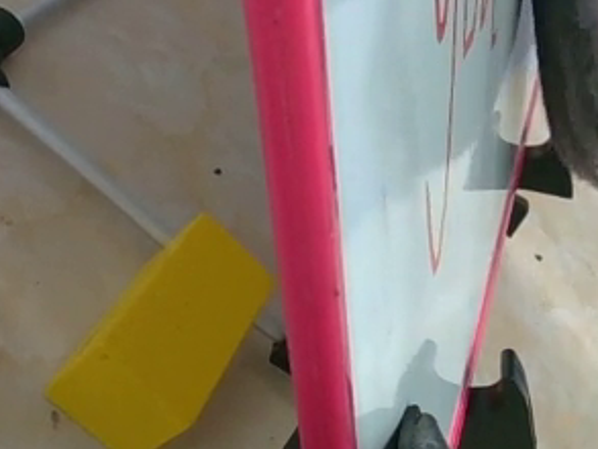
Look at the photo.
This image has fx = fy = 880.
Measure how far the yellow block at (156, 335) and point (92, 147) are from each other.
6.7 centimeters.
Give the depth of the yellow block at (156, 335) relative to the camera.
18.5 centimeters.
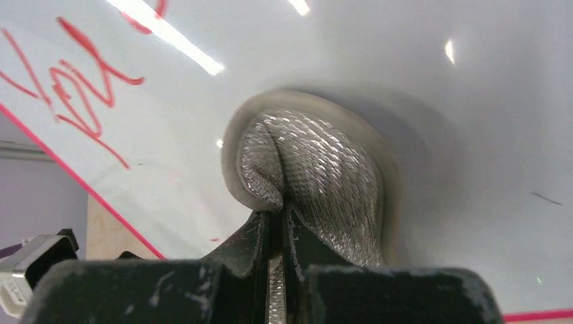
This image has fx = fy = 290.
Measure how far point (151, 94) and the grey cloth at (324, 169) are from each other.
9.1 centimeters.
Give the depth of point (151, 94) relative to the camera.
14.1 centimeters.
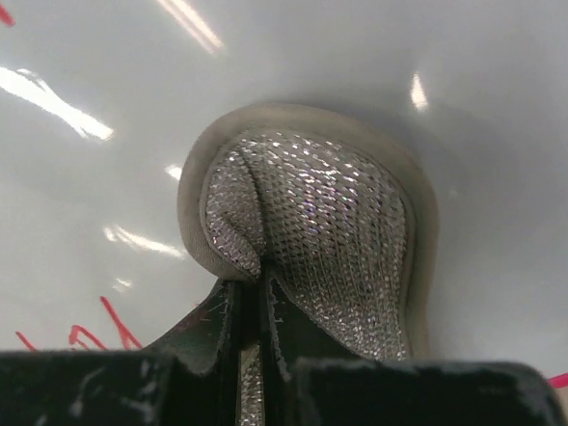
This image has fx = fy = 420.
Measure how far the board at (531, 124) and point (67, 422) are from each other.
11.3 centimeters.
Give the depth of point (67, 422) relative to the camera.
2.9 centimeters.
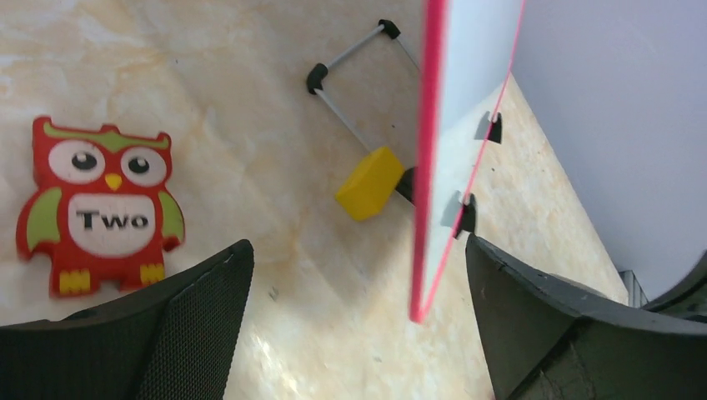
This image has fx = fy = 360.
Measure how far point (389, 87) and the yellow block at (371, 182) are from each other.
12.8 centimeters.
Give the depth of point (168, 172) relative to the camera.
16.0 centimeters.
